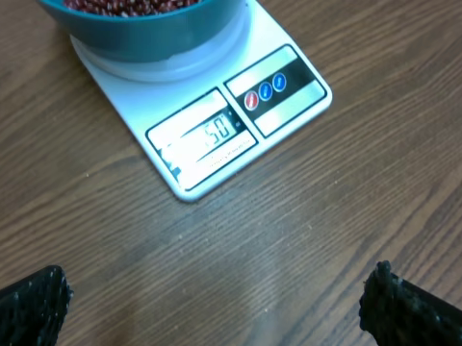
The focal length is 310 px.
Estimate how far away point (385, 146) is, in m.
0.260
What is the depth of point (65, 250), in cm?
22.6
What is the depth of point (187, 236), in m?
0.232
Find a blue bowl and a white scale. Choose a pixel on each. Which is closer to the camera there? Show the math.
Blue bowl: pixel (146, 38), depth ~ 18.4 cm
White scale: pixel (211, 104), depth ~ 24.3 cm
Depths: 18.4 < 24.3
Closer: blue bowl
